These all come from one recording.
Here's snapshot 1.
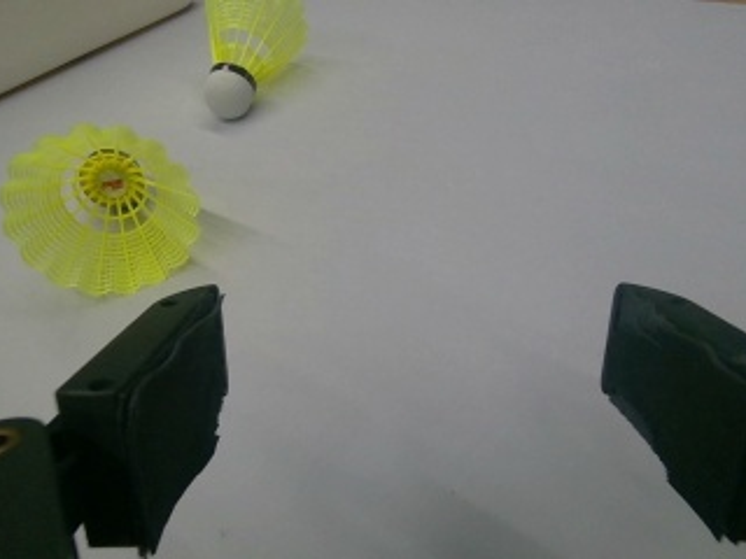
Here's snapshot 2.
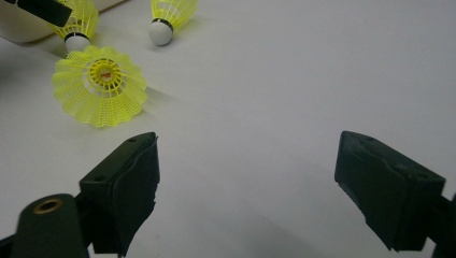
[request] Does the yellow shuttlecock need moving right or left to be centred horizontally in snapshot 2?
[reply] Right.
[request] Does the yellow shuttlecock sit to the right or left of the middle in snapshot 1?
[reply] Left.
